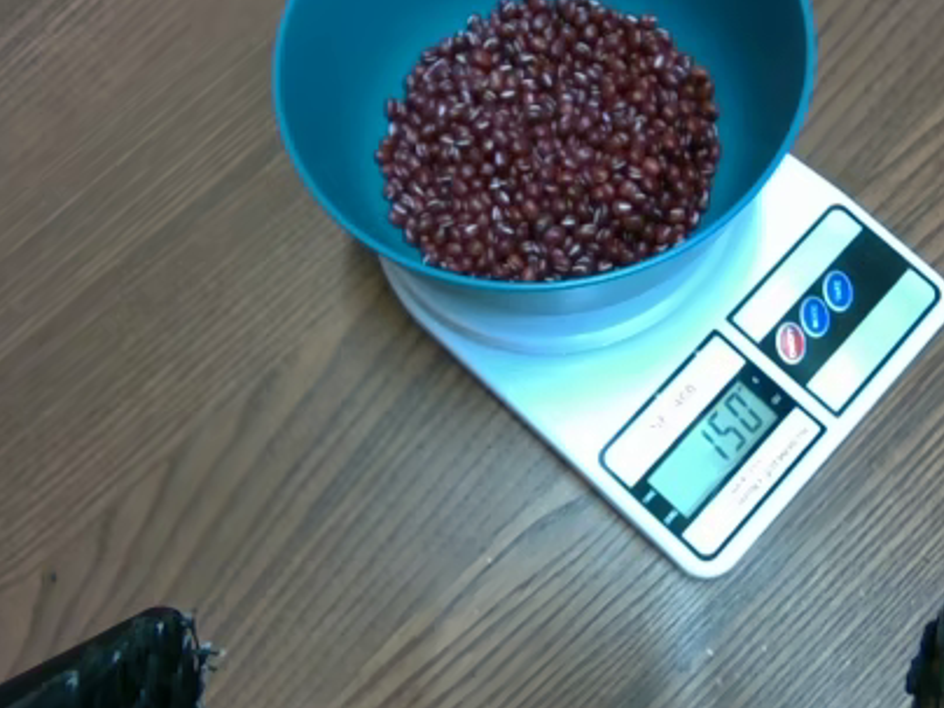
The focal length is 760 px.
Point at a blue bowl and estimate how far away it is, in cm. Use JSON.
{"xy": [370, 12], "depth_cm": 27.3}
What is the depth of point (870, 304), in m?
0.29
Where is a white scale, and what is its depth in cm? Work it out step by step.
Location: (697, 410)
Endpoints: (540, 433), (795, 160)
Span in pixels = sqrt((795 - 540)**2 + (433 - 160)**2) = 374 px
True span ~ 15.0 cm
Distance from the camera = focal length * true span / span in pixels = 760 * 15.0 / 374 = 30.5 cm
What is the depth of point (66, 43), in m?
0.38
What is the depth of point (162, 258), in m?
0.34
